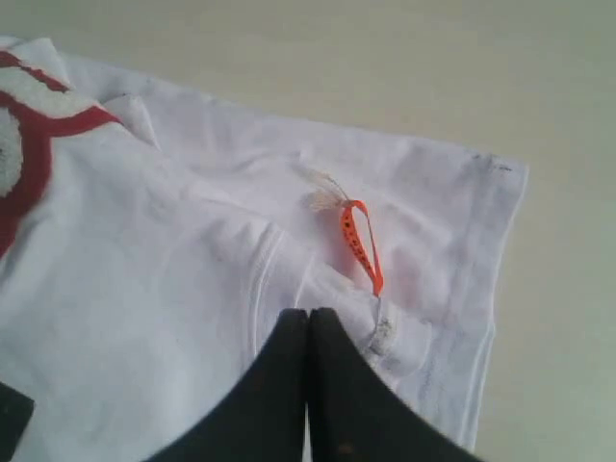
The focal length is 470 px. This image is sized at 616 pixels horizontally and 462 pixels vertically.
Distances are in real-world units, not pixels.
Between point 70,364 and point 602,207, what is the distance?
0.286 meters

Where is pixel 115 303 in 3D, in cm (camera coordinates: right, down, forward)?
(-9.2, 4.3, 22.9)

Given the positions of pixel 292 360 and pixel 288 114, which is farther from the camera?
pixel 288 114

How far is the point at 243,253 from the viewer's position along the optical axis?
23.7 cm

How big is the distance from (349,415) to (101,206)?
0.199 metres

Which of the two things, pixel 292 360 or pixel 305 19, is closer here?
pixel 292 360

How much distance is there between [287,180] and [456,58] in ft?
0.414

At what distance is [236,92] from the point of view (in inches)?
10.42

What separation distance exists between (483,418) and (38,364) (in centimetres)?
21.4

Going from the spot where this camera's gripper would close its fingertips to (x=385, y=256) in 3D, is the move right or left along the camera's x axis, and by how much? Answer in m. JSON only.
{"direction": "right", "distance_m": 0.042}

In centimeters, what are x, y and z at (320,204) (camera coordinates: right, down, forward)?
(0.7, -0.5, 25.7)

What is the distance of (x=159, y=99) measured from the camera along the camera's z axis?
0.843ft

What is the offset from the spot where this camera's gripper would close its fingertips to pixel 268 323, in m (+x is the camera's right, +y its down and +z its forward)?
(-0.019, 0.022, 0.113)

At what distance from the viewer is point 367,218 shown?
257 mm

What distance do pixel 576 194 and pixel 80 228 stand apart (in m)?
0.263

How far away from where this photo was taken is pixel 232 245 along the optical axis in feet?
0.779

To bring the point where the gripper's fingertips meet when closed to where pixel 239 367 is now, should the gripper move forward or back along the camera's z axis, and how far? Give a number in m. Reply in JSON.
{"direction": "forward", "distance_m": 0.111}

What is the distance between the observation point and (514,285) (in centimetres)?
25.4

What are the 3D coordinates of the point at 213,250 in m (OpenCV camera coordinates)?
(-0.047, 0.019, 0.237)

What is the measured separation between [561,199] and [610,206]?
0.028m

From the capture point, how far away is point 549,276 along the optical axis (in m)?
0.256

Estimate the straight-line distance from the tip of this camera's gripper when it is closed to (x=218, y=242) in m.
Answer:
0.127

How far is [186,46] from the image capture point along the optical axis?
27.4 cm

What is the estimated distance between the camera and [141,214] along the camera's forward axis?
0.237 m
